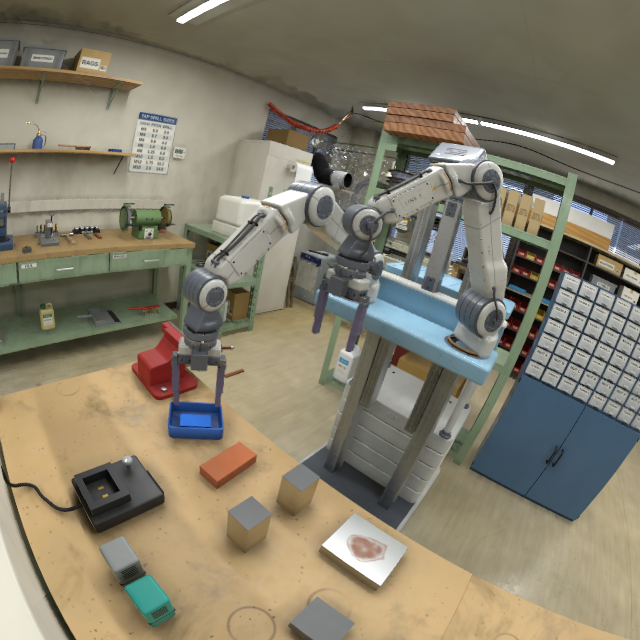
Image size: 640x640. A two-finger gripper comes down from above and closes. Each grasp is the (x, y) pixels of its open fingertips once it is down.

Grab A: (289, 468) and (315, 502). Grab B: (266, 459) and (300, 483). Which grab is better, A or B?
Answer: A

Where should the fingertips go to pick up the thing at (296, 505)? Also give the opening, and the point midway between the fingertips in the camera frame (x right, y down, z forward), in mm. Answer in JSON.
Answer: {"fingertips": [[279, 474], [317, 502]], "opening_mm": 88, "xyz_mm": [-39, 296, 534]}

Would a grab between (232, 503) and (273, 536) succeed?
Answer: Yes

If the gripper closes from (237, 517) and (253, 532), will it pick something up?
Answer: No

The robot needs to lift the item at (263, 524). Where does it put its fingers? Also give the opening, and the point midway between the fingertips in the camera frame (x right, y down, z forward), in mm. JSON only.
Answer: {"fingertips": [[228, 505], [268, 540]], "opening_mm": 89, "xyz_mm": [-112, 315, 441]}

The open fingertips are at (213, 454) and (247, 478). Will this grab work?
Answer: Yes

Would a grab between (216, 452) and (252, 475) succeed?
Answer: Yes

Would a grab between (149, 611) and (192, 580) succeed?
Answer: No

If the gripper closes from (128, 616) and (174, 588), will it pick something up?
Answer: Yes

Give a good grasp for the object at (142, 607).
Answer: [[125, 614], [172, 584]]

